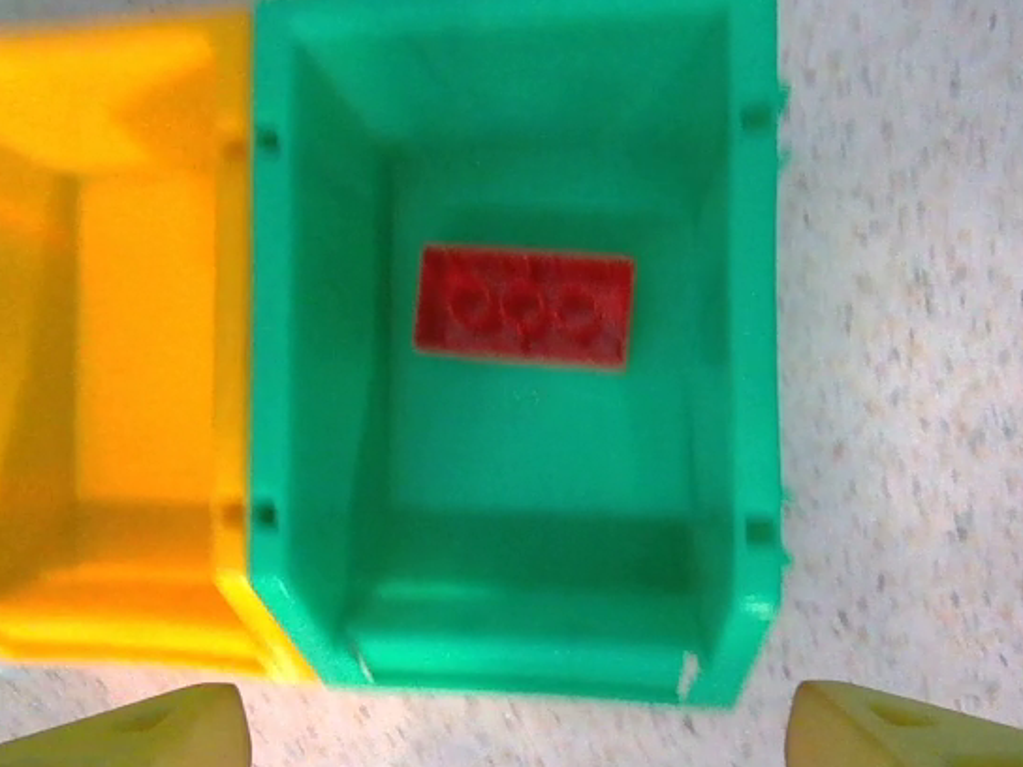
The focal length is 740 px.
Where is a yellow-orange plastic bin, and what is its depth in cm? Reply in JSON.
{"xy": [74, 158], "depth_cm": 24.9}
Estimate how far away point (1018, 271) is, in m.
0.219
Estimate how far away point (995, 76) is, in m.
0.220
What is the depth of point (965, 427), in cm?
22.2
